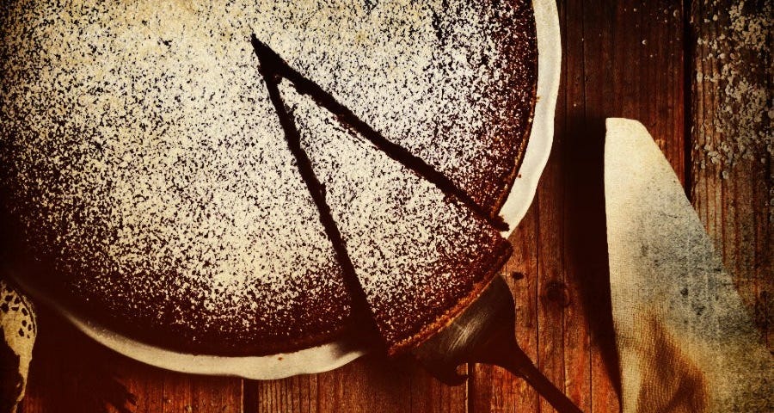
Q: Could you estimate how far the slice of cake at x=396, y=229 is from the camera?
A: 241 millimetres, roughly.
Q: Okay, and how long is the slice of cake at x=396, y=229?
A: It's 120 millimetres long.
